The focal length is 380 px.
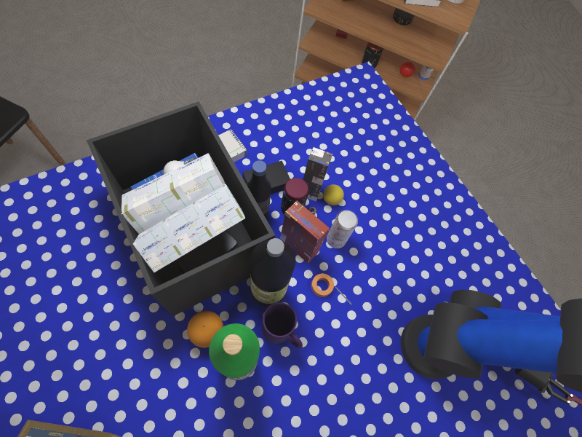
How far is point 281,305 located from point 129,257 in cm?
41.1

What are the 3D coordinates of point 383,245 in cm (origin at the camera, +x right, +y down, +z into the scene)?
(24.9, 7.4, 102.8)

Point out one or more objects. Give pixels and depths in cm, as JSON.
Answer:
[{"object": "mug", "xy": [280, 324], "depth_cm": 91.2}, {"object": "bottle", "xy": [270, 271], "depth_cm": 70.2}, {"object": "box", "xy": [316, 171], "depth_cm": 93.3}]

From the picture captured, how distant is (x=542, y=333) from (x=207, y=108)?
201.7 cm

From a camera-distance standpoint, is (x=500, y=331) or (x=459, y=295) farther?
(x=459, y=295)

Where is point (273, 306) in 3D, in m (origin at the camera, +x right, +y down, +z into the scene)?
(-0.039, 0.191, 0.829)

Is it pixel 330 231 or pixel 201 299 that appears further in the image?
pixel 330 231

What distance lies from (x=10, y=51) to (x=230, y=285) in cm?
232.7

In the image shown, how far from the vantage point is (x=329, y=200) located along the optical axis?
102.5cm

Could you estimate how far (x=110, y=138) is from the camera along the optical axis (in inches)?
33.00

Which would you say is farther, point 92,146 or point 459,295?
point 459,295

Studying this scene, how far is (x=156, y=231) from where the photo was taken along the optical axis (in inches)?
28.78

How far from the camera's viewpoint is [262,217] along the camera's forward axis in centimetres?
78.7

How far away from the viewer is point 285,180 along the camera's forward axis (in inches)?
40.97

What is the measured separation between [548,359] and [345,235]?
0.46 m

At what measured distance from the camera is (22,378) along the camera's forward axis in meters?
0.82

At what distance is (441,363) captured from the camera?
0.78 metres

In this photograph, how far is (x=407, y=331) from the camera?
2.974 feet
